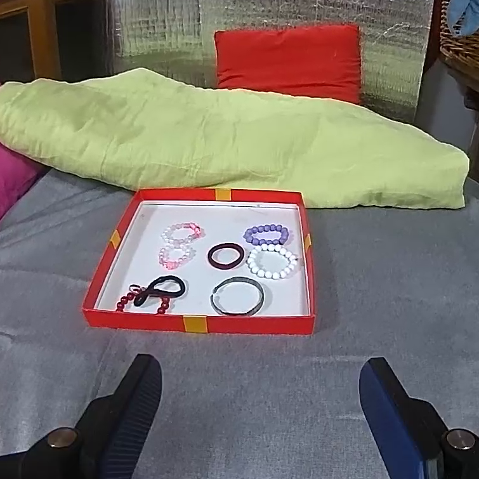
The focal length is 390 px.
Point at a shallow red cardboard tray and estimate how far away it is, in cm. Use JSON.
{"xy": [269, 325], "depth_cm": 41.8}
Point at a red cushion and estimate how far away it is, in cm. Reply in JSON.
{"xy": [312, 61], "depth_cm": 96.7}
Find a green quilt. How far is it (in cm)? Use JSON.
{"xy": [139, 127], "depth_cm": 64.9}
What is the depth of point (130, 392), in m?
0.09
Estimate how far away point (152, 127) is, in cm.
65.1
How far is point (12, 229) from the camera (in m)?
0.55
